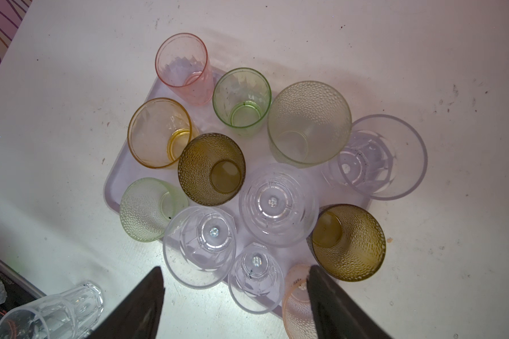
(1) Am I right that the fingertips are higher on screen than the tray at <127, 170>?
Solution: no
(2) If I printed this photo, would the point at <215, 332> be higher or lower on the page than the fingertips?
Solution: lower
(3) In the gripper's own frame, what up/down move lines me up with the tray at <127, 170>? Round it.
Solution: 7 centimetres down
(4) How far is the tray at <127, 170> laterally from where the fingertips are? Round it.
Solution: 19 centimetres left
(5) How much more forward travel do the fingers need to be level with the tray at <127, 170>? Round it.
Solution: 24 centimetres
